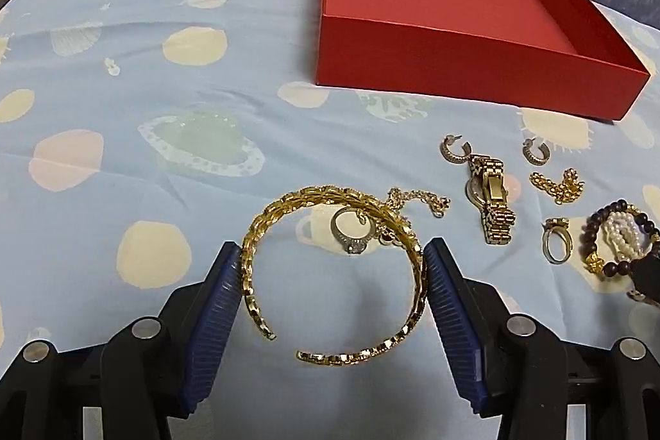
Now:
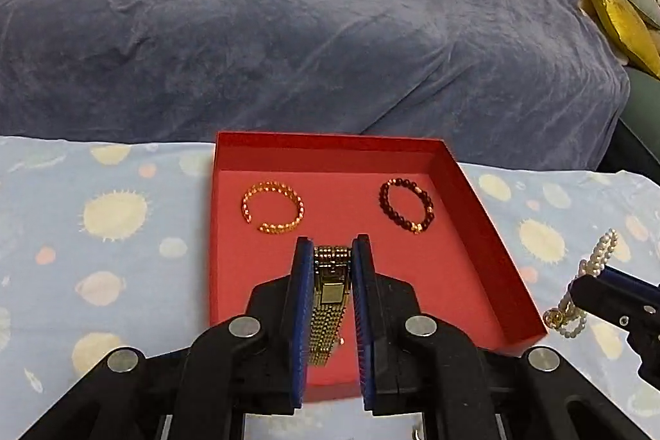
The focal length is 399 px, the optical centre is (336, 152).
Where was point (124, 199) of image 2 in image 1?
out of view
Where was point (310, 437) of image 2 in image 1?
[414, 124]
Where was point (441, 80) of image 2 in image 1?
out of view
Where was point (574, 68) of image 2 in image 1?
out of view
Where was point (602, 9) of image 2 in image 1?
out of view
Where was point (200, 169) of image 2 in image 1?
out of view
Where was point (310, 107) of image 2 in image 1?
out of view
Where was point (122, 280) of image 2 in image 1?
out of view
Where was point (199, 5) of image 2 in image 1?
out of view
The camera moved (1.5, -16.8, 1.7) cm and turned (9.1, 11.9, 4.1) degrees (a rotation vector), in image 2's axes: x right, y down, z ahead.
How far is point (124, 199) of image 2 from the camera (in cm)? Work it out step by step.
Same point in image 1: out of view, so can't triangulate
Depth ≈ 33.0 cm
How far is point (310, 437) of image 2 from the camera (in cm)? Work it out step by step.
Same point in image 1: (414, 124)
Lens distortion: too large to triangulate
Depth ≈ 21.2 cm
